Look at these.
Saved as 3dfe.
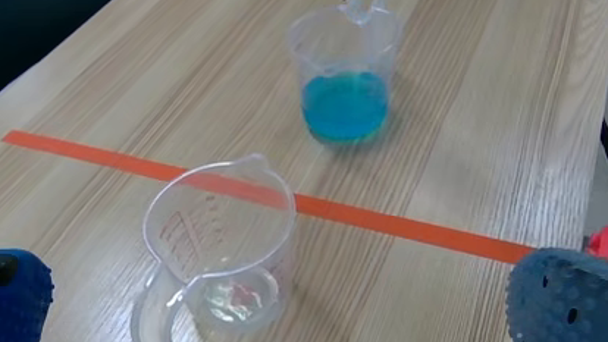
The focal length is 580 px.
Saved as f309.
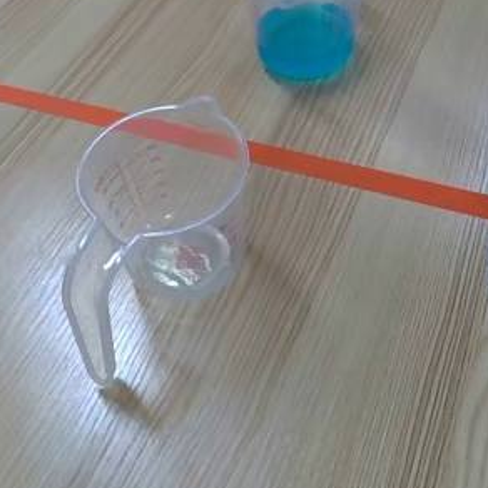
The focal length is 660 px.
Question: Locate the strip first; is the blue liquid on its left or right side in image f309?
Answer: Left

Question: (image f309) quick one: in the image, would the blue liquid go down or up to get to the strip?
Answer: Down

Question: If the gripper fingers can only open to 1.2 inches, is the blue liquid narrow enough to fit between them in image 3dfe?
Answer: No

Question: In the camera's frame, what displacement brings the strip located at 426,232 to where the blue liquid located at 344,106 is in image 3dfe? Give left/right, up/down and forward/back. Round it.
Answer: 2 inches left, then 4 inches up, then 2 inches forward

